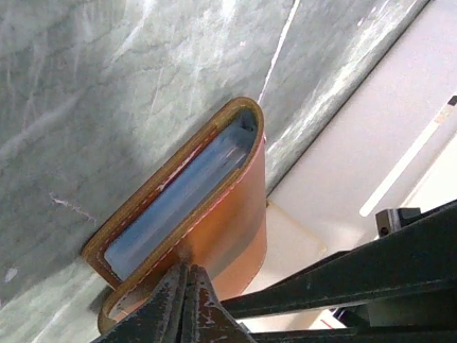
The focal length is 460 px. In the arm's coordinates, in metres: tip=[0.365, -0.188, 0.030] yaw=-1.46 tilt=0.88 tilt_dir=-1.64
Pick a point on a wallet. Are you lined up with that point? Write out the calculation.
Wallet: at (188, 220)
Going straight down, the gripper lands at: (139, 234)
Error right in the picture ≈ 0.007 m
Error up in the picture ≈ 0.019 m
Picture right, in the arm's axes = (cos(yaw), sin(yaw)) = (cos(-1.46), sin(-1.46)) = (0.111, -0.994)
Picture up, in the arm's axes = (-sin(yaw), cos(yaw)) = (0.994, 0.111)
Move = error right × picture right + error up × picture up = 0.007 × (0.111, -0.994) + 0.019 × (0.994, 0.111) = (0.020, -0.005) m
Goal = tip + move = (0.365, -0.188) + (0.020, -0.005) = (0.385, -0.193) m
Distance to move = √(0.020² + (-0.005)²) = 0.021 m
Lined up (within 0.02 m)? 0.021 ≥ 0.02, so no
